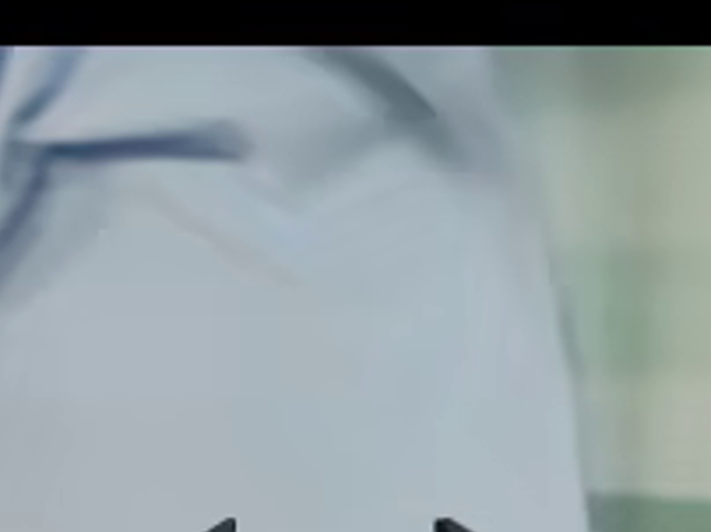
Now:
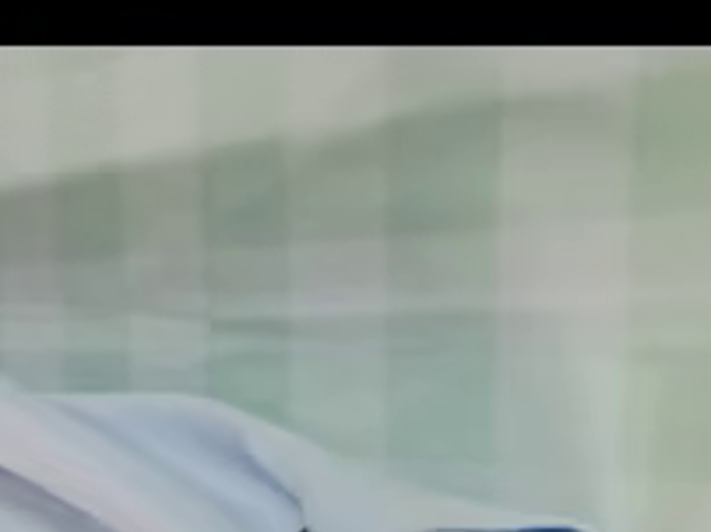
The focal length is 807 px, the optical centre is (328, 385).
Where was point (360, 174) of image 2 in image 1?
out of view
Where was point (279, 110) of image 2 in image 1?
out of view
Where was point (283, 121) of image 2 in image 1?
out of view
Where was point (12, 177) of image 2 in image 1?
out of view
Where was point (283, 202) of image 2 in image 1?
out of view
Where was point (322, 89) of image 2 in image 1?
out of view
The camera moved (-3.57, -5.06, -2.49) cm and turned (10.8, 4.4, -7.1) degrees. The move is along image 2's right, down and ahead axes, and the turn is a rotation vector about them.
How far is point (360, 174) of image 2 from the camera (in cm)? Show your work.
Match in image 1: out of view, so can't triangulate
Estimated depth ≈ 29.0 cm
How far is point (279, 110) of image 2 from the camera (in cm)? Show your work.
Match in image 1: out of view, so can't triangulate
Estimated depth ≈ 30.4 cm
